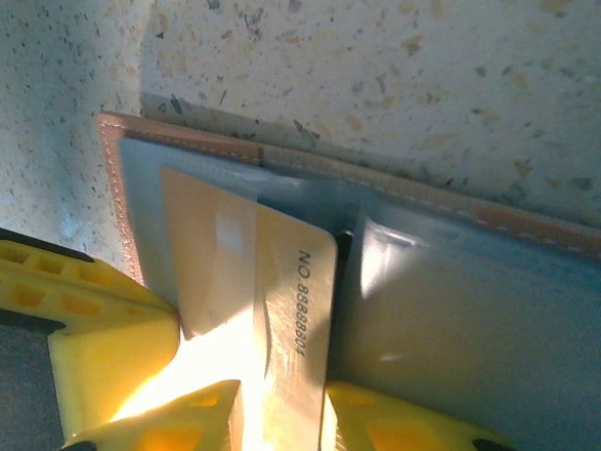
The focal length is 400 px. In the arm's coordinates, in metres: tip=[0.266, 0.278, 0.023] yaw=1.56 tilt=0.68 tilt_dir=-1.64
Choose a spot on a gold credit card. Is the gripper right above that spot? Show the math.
Gold credit card: pixel (299, 319)
Spot straight below the gripper: (298, 383)
Gap right in the image ≈ 0.001 m
Gap up in the image ≈ 0.019 m
Image right, in the arm's axes = (cos(yaw), sin(yaw)) = (cos(1.56), sin(1.56)) = (0.011, 1.000)
Image up, in the arm's axes = (-sin(yaw), cos(yaw)) = (-1.000, 0.011)
Move = gap right × image right + gap up × image up = 0.001 × (0.011, 1.000) + 0.019 × (-1.000, 0.011) = (-0.019, 0.001) m
Target = tip + move = (0.266, 0.278) + (-0.019, 0.001) = (0.247, 0.279) m
Length of the move = √((-0.019)² + 0.001²) = 0.019 m
Lined up (within 0.02 m)? 0.019 < 0.02, so yes
